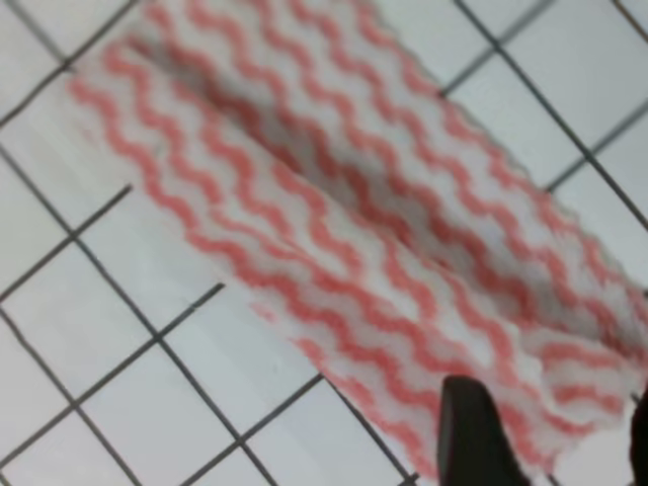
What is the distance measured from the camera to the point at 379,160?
0.718 feet

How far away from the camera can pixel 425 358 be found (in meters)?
0.22

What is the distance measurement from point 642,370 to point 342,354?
105 mm

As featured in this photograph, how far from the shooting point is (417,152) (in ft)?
0.72

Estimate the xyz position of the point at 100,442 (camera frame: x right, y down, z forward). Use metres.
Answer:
(-0.080, 0.069, 0.235)

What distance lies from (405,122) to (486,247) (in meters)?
0.05

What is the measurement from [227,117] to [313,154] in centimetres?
3.3

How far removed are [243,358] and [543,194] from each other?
12.3 centimetres

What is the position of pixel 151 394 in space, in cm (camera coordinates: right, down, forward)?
(-6.1, 5.0, 23.2)

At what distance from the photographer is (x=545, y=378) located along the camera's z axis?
0.718 feet

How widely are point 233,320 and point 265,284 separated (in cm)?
1.9

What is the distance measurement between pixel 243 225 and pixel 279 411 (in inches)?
2.78

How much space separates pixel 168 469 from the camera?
23.3 centimetres

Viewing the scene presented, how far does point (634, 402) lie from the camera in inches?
8.60

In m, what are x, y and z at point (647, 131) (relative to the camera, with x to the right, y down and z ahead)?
(0.117, -0.046, 0.218)

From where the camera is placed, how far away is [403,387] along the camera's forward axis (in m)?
0.22

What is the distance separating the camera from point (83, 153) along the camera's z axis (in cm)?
22.8

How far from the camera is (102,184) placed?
0.23m
